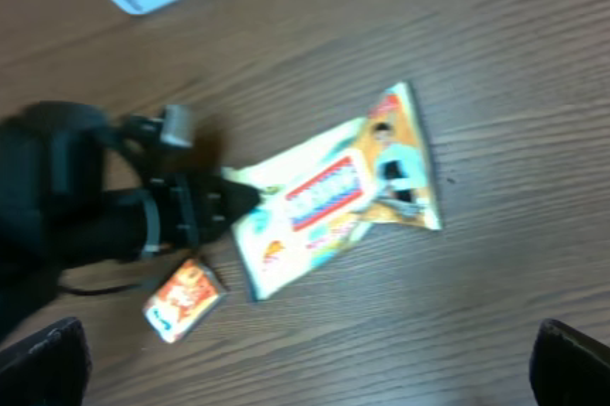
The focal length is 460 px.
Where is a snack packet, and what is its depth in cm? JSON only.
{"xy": [347, 183], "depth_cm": 44.4}
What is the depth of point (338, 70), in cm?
47.0
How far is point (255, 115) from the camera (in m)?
0.488
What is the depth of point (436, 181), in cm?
43.7
